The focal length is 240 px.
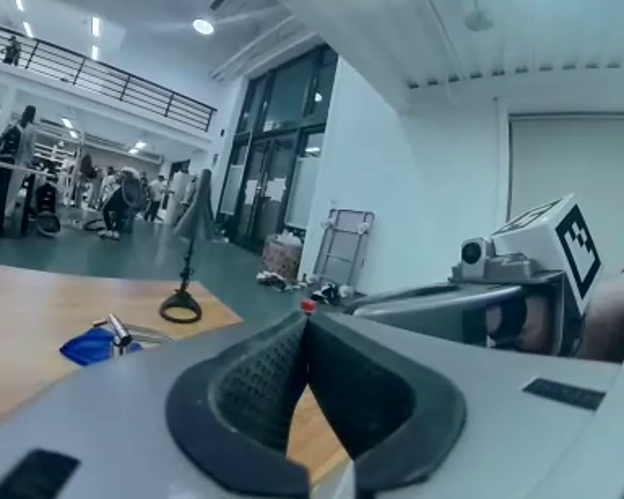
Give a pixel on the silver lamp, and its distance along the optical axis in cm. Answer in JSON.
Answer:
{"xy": [119, 330], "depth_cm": 23.1}

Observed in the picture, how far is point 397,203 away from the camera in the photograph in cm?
262.7

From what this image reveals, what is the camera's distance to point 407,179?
254.4cm

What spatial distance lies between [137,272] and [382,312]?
2928 mm

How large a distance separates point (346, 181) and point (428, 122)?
121.2 centimetres

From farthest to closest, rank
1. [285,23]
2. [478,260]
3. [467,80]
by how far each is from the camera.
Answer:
[285,23] > [467,80] > [478,260]

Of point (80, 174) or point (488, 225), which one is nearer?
point (488, 225)

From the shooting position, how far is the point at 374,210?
2793 millimetres

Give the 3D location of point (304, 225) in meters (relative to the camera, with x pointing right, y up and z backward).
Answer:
(-0.115, 0.381, -3.874)

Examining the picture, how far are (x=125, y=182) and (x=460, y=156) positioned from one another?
4.506m

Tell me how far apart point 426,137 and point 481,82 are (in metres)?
0.873

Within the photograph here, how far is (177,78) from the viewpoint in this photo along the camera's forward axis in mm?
4399

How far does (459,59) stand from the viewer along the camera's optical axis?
1.701 meters

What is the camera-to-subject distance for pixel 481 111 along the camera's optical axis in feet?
6.501

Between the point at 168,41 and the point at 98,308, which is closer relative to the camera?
the point at 98,308

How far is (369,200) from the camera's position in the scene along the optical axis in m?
2.829

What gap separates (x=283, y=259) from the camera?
3.500m

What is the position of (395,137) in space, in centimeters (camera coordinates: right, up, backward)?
(100.4, 128.7, -259.6)
